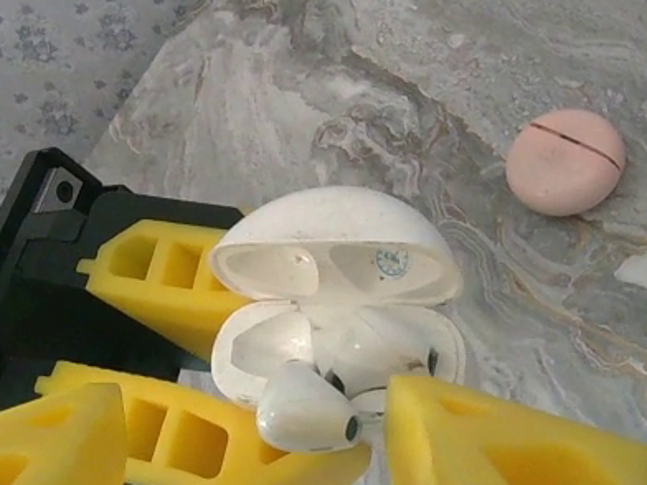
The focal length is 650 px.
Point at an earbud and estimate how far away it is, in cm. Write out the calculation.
Pixel: (306, 416)
Endpoints: (258, 406), (350, 406)
Size in the image = 350 - 258 = 92 px
Real size ≈ 1.5 cm
Depth = focal length * real size / size in the image = 650 * 1.5 / 92 = 10.6 cm
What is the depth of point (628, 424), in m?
0.236
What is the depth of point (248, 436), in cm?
11.5
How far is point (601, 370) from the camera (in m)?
0.251
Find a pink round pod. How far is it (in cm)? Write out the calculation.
Pixel: (566, 160)
Endpoints: (524, 204), (607, 121)
Size in the image = sqrt((607 - 524)^2 + (204 - 121)^2) = 117 px
Real size ≈ 5.0 cm
Depth = focal length * real size / size in the image = 650 * 5.0 / 117 = 27.8 cm
